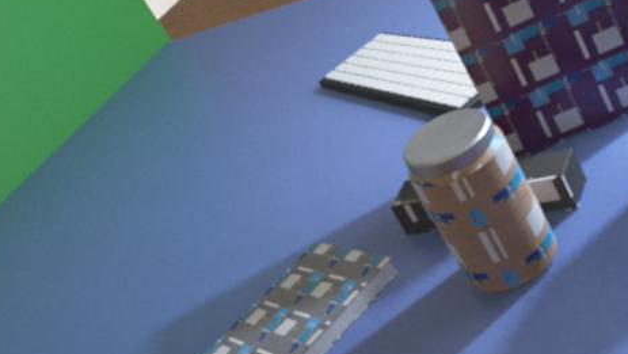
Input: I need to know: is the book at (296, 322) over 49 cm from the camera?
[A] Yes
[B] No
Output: [A]
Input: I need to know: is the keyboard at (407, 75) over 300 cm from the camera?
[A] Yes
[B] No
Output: [B]
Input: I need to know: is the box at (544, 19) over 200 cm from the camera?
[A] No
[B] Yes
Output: [A]
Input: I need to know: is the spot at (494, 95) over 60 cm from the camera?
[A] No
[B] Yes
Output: [B]
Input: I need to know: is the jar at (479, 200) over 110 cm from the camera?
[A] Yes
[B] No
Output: [B]
